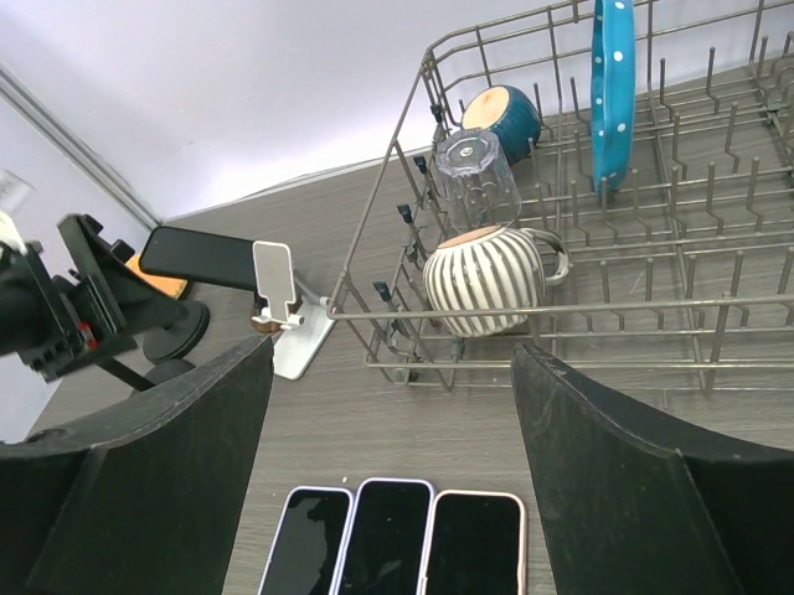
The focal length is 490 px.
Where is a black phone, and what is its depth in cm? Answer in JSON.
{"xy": [385, 552], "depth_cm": 39.2}
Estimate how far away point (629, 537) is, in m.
0.074
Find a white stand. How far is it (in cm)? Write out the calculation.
Position in the image: (307, 327)
Edge pixels: (263, 241), (311, 360)
Size in pixels = sqrt((311 - 263)**2 + (360 - 241)**2) = 128 px
Real size ~ 14.8 cm
Distance from the camera = focal length * real size / size in pixels = 490 * 14.8 / 128 = 56.7 cm
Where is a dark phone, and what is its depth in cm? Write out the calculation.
Position in the image: (478, 538)
Edge pixels: (431, 543), (522, 543)
Size in pixels = 522 - 431 = 91 px
Real size ~ 7.1 cm
Distance from the camera = focal length * real size / size in pixels = 490 * 7.1 / 91 = 38.2 cm
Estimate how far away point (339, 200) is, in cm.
77.4
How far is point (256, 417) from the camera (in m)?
0.136
